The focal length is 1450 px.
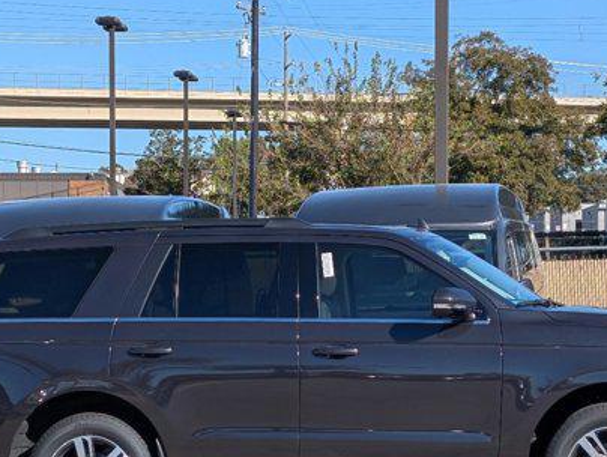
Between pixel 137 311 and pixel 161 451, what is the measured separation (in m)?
0.86

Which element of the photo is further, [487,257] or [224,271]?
[487,257]

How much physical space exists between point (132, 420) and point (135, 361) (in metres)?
0.40

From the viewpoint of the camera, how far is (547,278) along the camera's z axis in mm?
22773

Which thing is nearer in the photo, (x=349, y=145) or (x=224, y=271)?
(x=224, y=271)

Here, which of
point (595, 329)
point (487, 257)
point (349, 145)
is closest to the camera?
point (595, 329)

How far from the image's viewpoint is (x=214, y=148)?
70.0m

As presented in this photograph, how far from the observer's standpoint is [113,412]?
8.86m

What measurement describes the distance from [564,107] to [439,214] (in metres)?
53.0

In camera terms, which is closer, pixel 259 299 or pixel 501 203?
pixel 259 299

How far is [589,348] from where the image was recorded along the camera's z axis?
841 cm

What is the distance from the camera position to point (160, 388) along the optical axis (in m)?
8.64

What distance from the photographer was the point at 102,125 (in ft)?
254

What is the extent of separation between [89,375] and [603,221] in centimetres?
4952

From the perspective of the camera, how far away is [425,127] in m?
43.6

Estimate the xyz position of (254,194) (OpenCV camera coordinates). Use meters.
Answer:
(-1.48, -1.03, 44.00)

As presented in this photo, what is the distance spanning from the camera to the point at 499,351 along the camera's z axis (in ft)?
27.8

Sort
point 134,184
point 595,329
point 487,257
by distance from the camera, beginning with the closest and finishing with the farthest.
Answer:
point 595,329 → point 487,257 → point 134,184

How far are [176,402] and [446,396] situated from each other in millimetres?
1607

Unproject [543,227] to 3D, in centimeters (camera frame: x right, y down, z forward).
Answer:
(959, -3, 5765)

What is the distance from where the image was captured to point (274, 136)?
1809 inches

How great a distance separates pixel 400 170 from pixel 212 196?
25.3 meters

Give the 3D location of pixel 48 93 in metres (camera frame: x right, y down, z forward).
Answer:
(-13.10, -6.92, 74.62)
